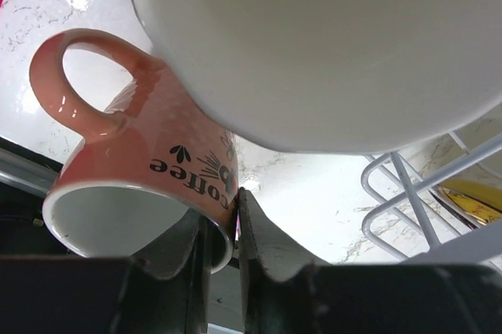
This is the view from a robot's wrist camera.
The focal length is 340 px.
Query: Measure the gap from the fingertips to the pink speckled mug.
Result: Roughly 5.1 centimeters
